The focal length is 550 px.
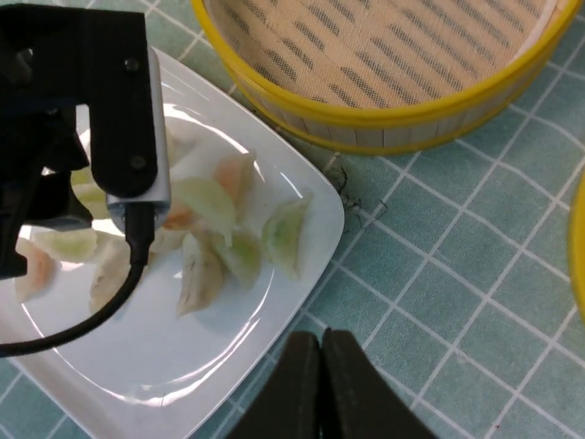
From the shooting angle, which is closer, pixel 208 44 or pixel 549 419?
pixel 549 419

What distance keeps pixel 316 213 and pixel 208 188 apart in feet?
0.241

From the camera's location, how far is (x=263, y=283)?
38.0 centimetres

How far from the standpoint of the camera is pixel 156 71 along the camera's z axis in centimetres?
24.7

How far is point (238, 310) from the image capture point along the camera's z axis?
38.2cm

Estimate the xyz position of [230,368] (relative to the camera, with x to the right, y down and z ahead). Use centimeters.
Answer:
(-4.2, 10.1, 37.2)

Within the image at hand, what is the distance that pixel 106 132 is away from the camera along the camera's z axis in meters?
0.229

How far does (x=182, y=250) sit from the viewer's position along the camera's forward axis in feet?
1.273

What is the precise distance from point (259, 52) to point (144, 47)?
0.517ft

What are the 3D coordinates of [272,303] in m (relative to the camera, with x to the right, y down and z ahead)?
(-0.014, 0.058, 0.375)

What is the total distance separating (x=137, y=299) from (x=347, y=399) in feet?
1.090

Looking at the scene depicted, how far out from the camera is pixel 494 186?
1.225 feet

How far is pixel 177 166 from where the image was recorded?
1.325 ft

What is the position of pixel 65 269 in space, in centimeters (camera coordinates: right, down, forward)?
(-16.6, 3.6, 40.7)

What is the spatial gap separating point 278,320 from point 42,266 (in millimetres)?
179

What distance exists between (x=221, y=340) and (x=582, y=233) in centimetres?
24.5

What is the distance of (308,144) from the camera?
40.0 cm

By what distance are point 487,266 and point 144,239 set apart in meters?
0.234

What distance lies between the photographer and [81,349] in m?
0.397
